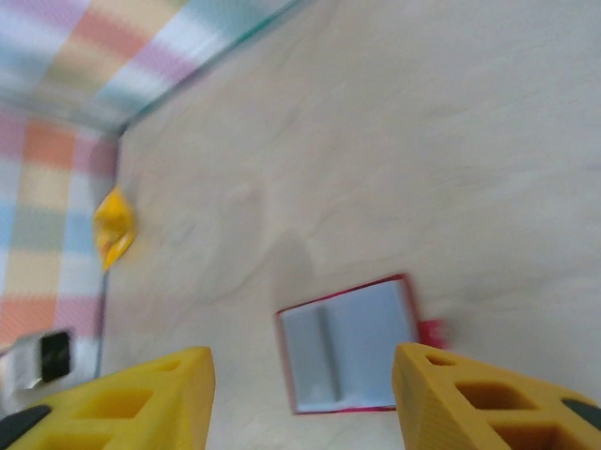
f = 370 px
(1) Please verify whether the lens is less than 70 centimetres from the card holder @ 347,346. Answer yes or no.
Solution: Yes.
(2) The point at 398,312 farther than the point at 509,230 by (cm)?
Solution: 3.9
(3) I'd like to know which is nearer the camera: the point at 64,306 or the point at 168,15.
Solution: point at 168,15
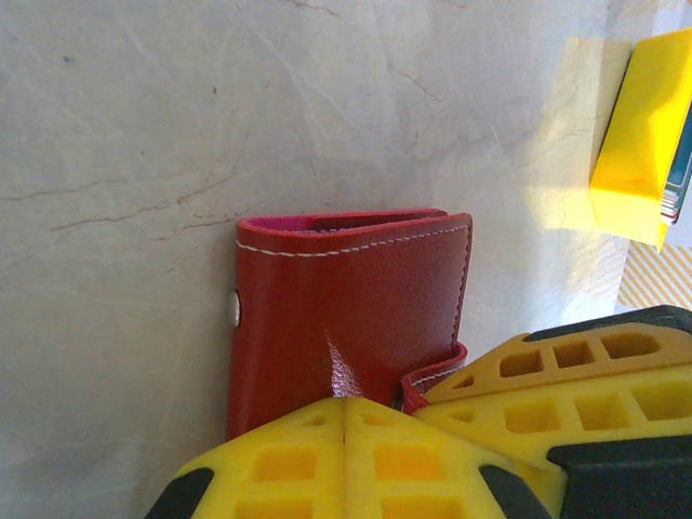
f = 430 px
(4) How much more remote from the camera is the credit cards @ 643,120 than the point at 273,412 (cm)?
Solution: 18.0
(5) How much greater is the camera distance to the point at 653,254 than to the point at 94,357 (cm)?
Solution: 46.3
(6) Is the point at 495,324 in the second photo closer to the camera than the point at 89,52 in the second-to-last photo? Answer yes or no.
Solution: Yes.
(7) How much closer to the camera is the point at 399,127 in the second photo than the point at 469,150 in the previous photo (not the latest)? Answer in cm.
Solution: 17.5
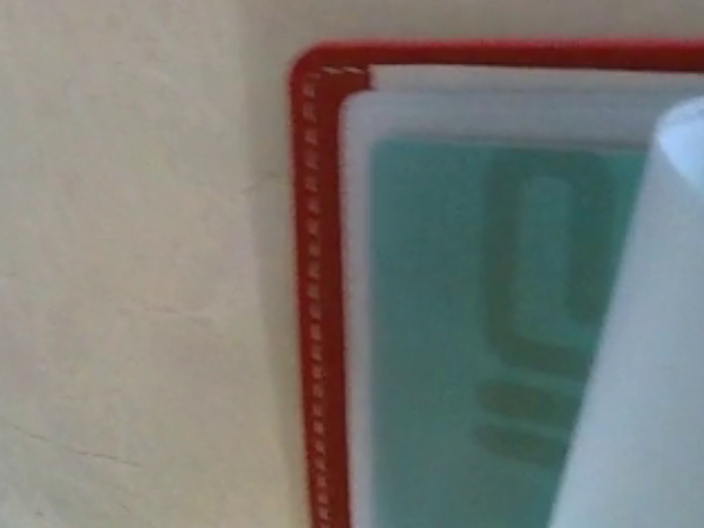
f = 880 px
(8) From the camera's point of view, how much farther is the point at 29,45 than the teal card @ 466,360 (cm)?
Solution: 3.1
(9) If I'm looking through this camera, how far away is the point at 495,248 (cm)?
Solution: 10.7
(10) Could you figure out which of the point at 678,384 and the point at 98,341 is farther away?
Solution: point at 98,341
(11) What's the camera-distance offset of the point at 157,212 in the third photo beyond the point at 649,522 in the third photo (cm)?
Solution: 4.2
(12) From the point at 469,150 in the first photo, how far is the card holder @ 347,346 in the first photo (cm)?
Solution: 19.1
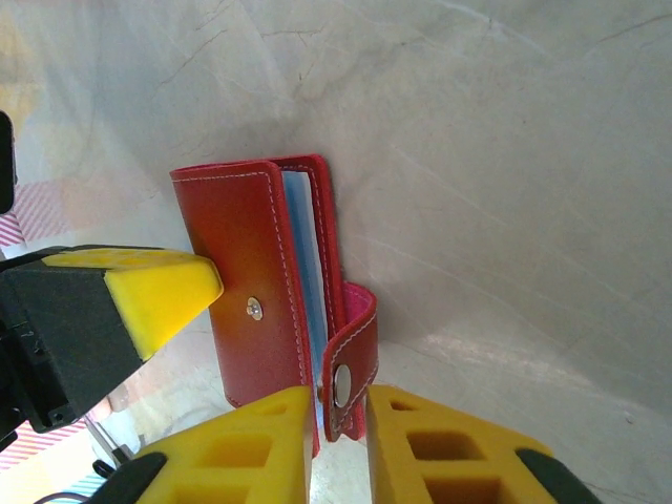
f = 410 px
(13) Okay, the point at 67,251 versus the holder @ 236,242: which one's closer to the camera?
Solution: holder @ 236,242
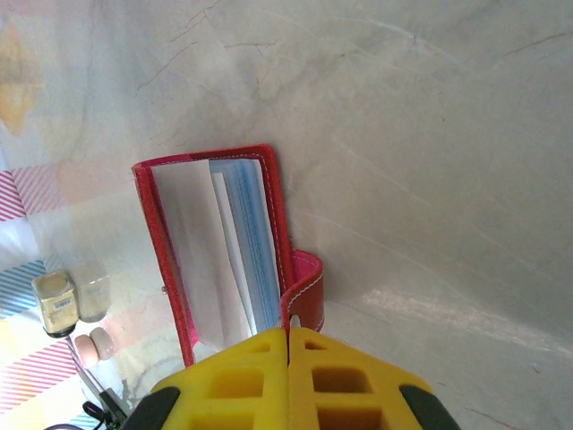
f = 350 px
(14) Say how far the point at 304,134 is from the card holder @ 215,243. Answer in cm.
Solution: 5.5
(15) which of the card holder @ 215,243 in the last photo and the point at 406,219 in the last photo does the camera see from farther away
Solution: card holder @ 215,243 in the last photo
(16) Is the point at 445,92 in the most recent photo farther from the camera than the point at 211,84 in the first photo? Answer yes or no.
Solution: No.
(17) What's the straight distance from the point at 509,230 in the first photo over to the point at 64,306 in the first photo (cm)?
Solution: 80.4
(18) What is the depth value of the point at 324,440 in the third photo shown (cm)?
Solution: 13.0
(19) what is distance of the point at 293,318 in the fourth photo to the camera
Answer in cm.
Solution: 13.1
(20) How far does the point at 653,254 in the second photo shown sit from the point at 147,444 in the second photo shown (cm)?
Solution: 62.5
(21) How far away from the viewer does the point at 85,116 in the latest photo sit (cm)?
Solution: 25.9
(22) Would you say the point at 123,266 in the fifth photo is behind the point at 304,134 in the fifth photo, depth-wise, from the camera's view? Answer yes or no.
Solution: Yes.
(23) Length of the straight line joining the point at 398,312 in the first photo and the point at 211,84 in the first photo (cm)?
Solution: 44.8
